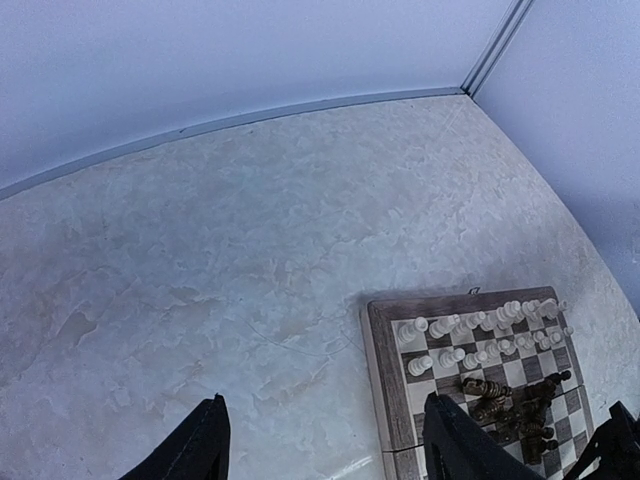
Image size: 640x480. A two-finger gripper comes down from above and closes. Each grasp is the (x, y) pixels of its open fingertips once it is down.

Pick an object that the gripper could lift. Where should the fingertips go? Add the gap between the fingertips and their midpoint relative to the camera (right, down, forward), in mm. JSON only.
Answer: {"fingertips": [[408, 351], [426, 381]], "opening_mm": 33, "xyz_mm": [88, 115, 302]}

